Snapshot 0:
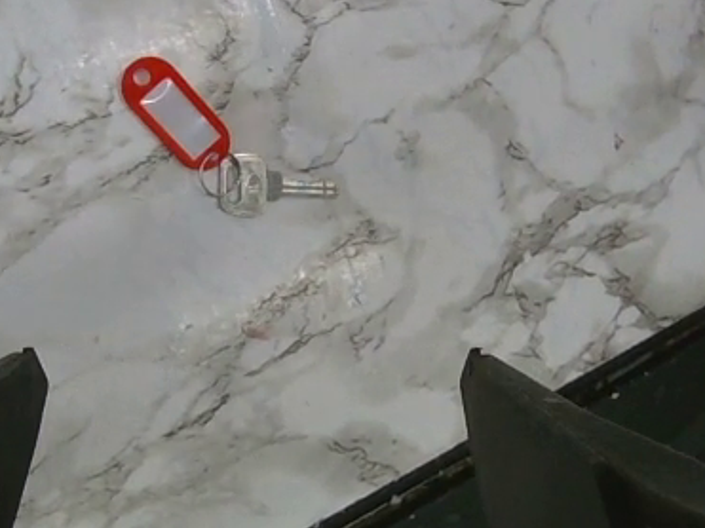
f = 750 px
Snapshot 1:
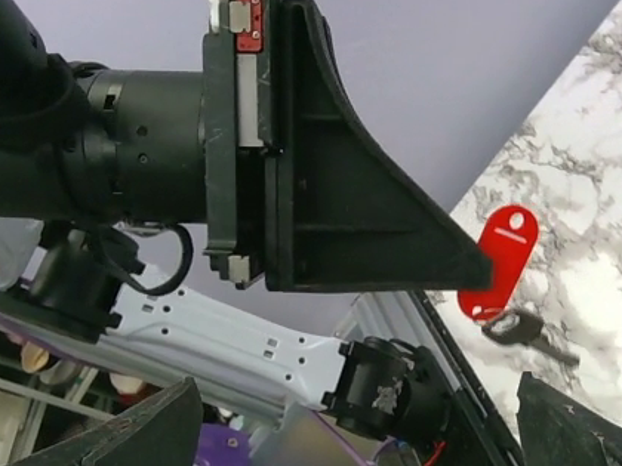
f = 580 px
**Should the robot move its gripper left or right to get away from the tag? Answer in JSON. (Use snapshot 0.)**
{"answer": "right"}

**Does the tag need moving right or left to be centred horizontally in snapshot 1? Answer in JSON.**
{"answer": "left"}

